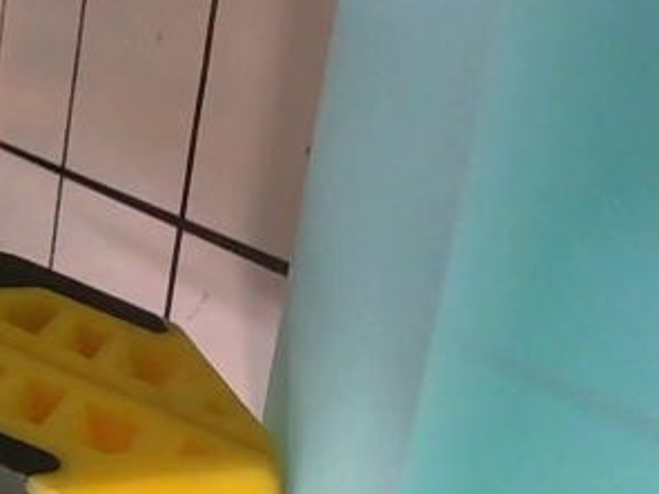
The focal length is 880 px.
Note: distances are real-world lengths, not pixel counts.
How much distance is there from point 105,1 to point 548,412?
0.233 meters

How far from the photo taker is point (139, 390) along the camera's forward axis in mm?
145

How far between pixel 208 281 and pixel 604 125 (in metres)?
0.133

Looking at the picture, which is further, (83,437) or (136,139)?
(136,139)

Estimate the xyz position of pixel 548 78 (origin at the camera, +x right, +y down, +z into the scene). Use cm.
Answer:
(4.0, -3.1, 16.9)

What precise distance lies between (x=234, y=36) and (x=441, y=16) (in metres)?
0.082

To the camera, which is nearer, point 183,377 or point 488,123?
point 183,377

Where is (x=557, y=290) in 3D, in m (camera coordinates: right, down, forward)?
(0.041, 0.008, 0.165)

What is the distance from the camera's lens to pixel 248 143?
9.65 inches

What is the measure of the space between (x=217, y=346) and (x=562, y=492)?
0.388 feet

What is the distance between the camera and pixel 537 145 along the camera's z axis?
17.0 cm

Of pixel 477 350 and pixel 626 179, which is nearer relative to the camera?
pixel 626 179

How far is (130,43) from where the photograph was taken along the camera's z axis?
30.5 centimetres

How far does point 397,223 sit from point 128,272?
0.433ft

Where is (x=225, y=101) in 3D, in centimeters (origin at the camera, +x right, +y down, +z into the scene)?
(-3.0, -4.2, 25.4)

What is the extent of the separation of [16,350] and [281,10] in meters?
0.129

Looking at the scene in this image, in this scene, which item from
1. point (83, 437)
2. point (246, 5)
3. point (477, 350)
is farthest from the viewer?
point (246, 5)

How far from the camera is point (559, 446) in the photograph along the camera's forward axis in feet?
0.536

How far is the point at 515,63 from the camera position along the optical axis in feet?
0.573

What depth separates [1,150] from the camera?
0.408 metres

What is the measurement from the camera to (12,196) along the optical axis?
1.294 feet

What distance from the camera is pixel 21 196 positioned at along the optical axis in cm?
38.4

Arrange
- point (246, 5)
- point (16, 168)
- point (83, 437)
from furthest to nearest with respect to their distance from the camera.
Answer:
point (16, 168) > point (246, 5) > point (83, 437)
